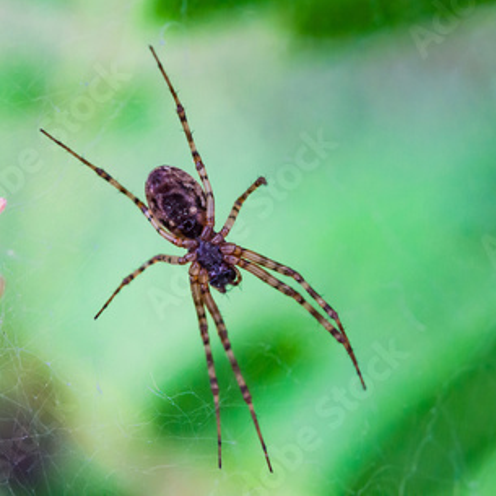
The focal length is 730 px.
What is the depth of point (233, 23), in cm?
4.1
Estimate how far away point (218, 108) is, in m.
0.041
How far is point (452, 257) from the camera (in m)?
0.040
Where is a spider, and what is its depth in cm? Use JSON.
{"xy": [210, 254], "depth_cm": 3.6}
